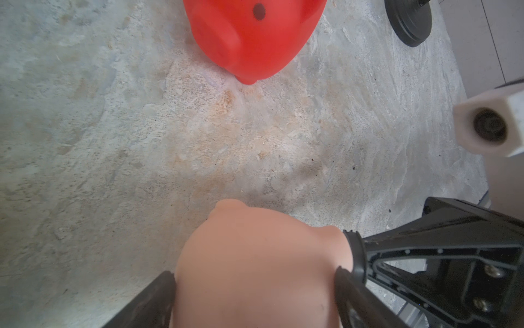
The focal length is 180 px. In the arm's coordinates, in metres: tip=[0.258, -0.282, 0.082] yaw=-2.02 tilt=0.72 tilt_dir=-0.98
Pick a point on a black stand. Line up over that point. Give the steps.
Black stand: at (408, 12)
Where the gripper would land: (255, 274)
Error right in the picture ≈ 0.306 m
Error up in the picture ≈ 0.325 m
Picture right, in the arm's axes = (cos(yaw), sin(yaw)) = (cos(-2.02), sin(-2.02)) = (-0.434, -0.901)
Picture up, in the arm's axes = (-sin(yaw), cos(yaw)) = (0.901, -0.434)
Move = error right · picture right + error up · picture up = 0.306 · (-0.434, -0.901) + 0.325 · (0.901, -0.434) = (0.160, -0.417) m
Target = tip + move = (0.258, -0.282) + (0.160, -0.417) = (0.418, -0.699) m
Length of the move = √(0.160² + (-0.417)²) = 0.447 m
Lined up before the move (within 0.02 m)? 0.447 ≥ 0.02, so no
